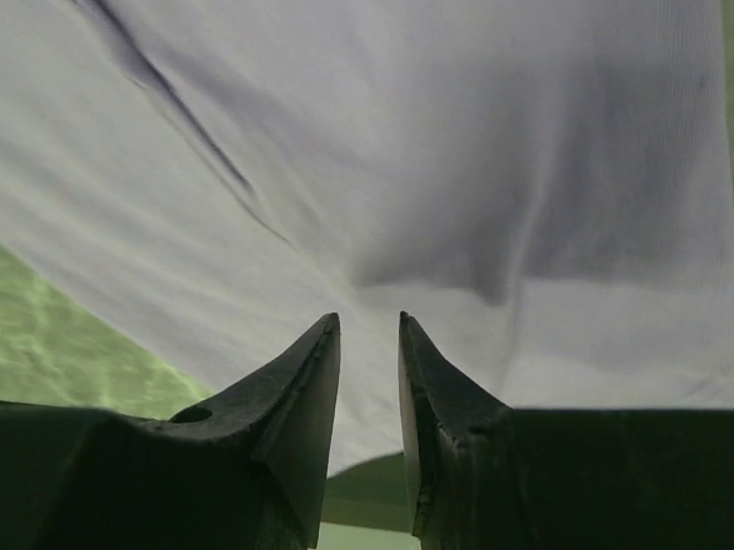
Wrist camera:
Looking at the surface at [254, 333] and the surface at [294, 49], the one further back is the surface at [254, 333].
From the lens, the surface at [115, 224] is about 18.1 centimeters away.
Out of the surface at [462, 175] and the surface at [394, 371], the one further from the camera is the surface at [394, 371].
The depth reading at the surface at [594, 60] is 11.4 centimeters.
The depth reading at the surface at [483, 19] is 11.2 centimeters.
